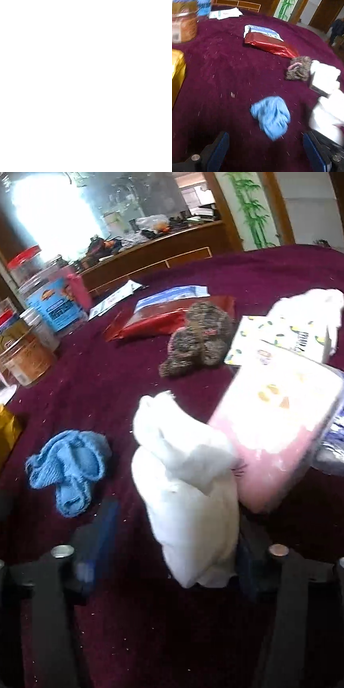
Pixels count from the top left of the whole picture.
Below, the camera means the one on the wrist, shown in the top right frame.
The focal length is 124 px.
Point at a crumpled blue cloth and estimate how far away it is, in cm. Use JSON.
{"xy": [271, 116], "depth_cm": 16.5}
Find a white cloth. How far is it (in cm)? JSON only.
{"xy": [328, 118], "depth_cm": 19.9}
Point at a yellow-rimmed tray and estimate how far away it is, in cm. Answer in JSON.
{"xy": [180, 74], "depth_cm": 16.1}
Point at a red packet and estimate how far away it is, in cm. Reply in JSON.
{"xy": [270, 44], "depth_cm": 30.5}
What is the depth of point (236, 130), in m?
0.168
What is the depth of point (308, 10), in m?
3.310
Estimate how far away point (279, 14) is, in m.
1.086
